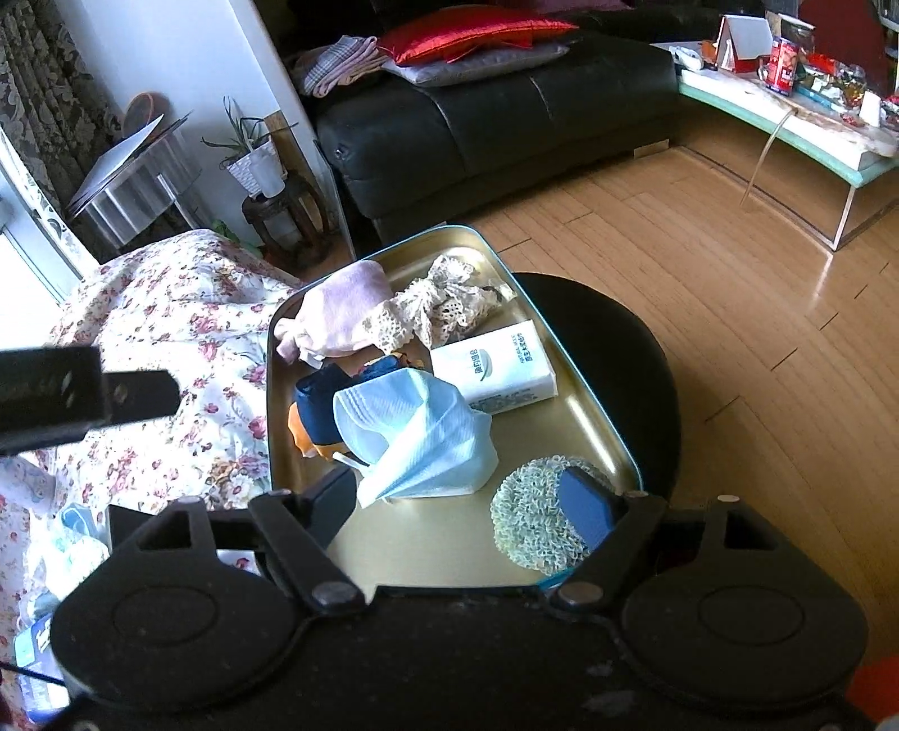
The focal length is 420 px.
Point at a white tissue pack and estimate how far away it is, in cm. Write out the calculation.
Position in the image: (493, 371)
Edges: (482, 334), (506, 411)
Size in pixels = √((506 - 482)² + (411 - 334)²) = 81 px
Real size ≈ 5.2 cm
Depth = focal length · real size / size in pixels = 420 · 5.2 / 81 = 27.0 cm
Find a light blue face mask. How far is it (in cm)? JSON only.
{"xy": [409, 433], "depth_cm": 20.4}
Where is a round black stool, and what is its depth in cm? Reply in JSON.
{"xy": [617, 349], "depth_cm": 35.8}
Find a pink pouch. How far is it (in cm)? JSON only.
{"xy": [343, 316], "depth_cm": 29.3}
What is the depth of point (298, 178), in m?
0.95
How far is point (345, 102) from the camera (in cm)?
88.5
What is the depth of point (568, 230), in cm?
90.9
